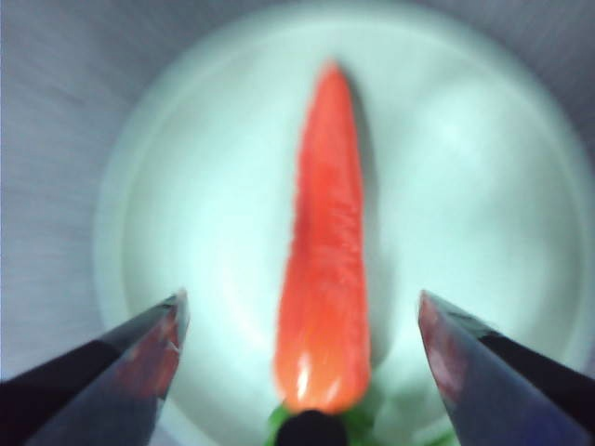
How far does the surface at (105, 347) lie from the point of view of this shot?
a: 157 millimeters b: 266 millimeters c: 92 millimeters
c
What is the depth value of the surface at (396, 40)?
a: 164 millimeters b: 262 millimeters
a
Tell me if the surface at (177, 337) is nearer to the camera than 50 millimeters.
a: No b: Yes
a
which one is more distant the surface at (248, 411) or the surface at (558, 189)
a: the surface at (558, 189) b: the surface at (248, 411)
b
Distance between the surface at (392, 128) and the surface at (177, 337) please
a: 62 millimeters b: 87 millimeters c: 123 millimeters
c
